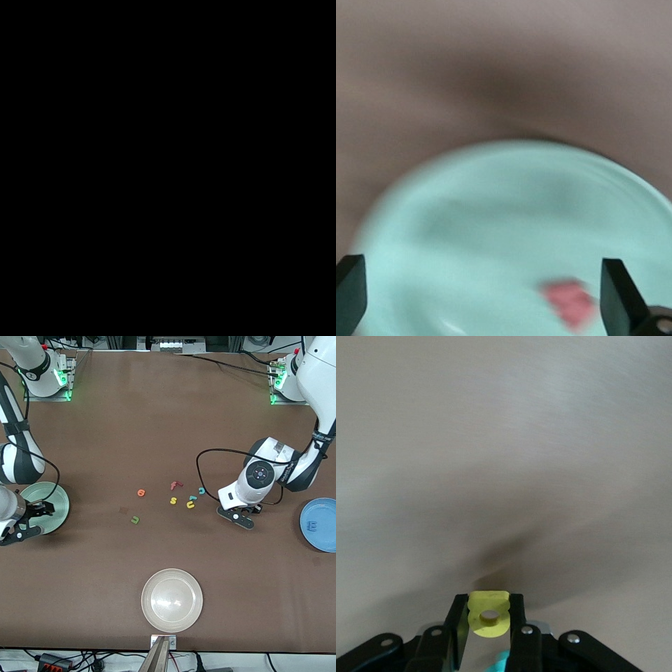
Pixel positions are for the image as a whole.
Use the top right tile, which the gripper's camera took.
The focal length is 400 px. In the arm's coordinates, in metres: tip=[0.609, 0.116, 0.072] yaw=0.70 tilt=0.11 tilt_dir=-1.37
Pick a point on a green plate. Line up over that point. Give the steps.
Green plate: at (490, 212)
Spot straight below the gripper: (499, 198)
Offset right in the image ≈ -0.006 m
Offset up in the image ≈ -0.008 m
Image right, in the arm's axes = (cos(yaw), sin(yaw)) = (cos(0.70), sin(0.70)) = (0.765, 0.644)
Image up, in the arm's axes = (-sin(yaw), cos(yaw)) = (-0.644, 0.765)
Move = offset right · image right + offset up · image up = -0.006 · (0.765, 0.644) + (-0.008) · (-0.644, 0.765) = (0.001, -0.010) m
Goal = tip + move = (0.609, 0.116) + (0.001, -0.010) = (0.610, 0.106) m
Length of the move = √(0.001² + (-0.010)²) = 0.010 m
Lined up already (within 0.02 m)? 0.010 < 0.02, so yes
